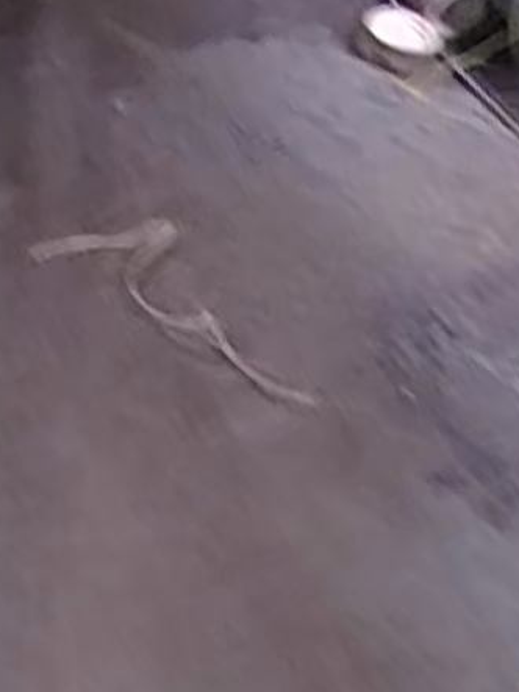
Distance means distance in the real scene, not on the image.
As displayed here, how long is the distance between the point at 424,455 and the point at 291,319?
162 mm

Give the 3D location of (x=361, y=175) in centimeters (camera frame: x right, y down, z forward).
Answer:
(10.1, -17.0, 106.2)

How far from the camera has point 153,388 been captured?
0.85 meters

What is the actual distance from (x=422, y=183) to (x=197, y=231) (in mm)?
240

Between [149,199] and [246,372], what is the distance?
0.22 meters

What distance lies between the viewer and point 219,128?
3.566 ft

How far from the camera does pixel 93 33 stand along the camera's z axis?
1153 millimetres

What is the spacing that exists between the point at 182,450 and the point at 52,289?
0.19 metres

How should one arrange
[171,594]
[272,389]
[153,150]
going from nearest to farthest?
1. [171,594]
2. [272,389]
3. [153,150]

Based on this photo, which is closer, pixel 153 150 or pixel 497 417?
pixel 497 417

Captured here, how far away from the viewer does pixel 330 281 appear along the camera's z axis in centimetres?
96.1

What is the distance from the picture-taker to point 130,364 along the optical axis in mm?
865

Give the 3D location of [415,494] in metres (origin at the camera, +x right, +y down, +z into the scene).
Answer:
(0.116, 0.111, 0.832)

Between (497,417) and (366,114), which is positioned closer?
(497,417)

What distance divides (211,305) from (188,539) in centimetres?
21.3

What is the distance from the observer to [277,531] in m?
0.79

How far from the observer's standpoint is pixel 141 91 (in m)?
1.10

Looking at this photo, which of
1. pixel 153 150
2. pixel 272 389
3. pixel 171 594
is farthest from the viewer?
pixel 153 150

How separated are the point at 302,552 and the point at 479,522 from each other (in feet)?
0.45

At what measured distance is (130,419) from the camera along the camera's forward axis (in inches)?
32.90

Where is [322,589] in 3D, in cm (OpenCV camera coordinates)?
(4.3, 17.0, 77.2)

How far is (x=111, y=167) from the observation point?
1022mm
